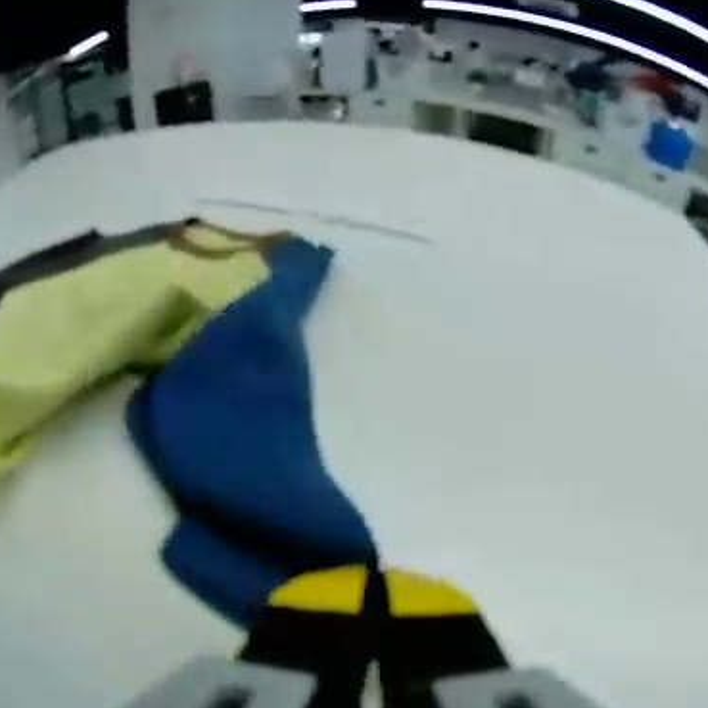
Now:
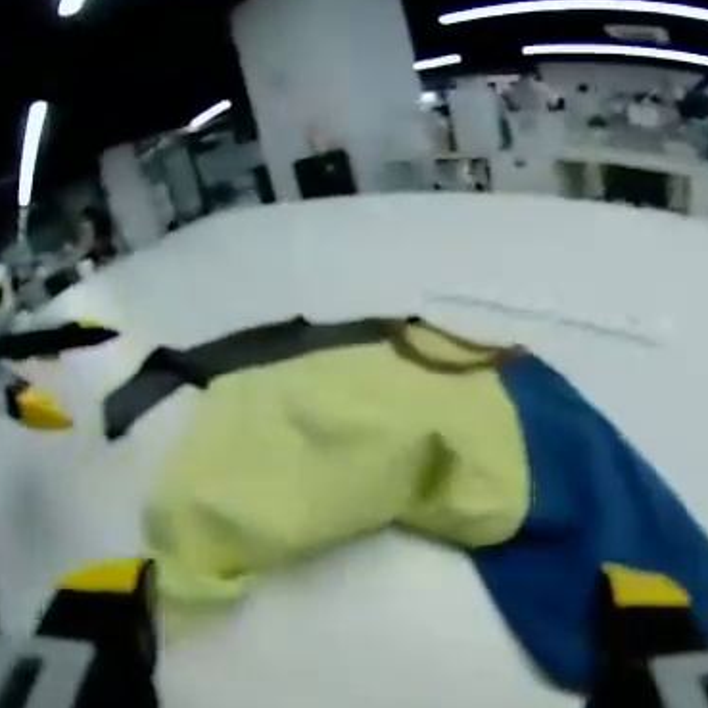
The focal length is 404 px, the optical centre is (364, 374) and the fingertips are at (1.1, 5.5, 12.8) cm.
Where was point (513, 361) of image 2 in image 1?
[276, 245]
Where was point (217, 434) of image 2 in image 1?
out of view
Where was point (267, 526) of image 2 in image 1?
[24, 389]
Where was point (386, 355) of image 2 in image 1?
[162, 250]
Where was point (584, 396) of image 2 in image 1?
[338, 276]
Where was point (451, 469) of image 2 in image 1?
[186, 321]
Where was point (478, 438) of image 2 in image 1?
[212, 297]
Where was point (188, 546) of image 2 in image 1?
out of view
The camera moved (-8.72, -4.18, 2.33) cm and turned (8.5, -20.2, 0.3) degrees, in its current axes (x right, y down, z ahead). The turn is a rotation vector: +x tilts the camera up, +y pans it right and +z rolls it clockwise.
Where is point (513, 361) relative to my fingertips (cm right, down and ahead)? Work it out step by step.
Same point in image 1: (276, 245)
Lens distortion: too large to triangulate
Depth ~ 32.9 cm
Right of the camera ~ 12.8 cm
Down from the camera ~ -1.1 cm
From the fingertips = (right, down, depth) - fingertips = (12.8, -1.1, 32.9) - (1.1, 5.5, 12.8) = (11.7, -6.6, 20.1) cm
Is that point where the fingertips would close? no
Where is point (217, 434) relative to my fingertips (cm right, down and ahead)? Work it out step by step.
Same point in image 1: out of view, so can't triangulate
Depth ~ 31.1 cm
Right of the camera ~ -11.9 cm
Down from the camera ~ 4.9 cm
From the fingertips = (right, down, depth) - fingertips = (-11.9, 4.9, 31.1) - (1.1, 5.5, 12.8) = (-13.0, -0.6, 18.3) cm
Is that point where the fingertips would close? no
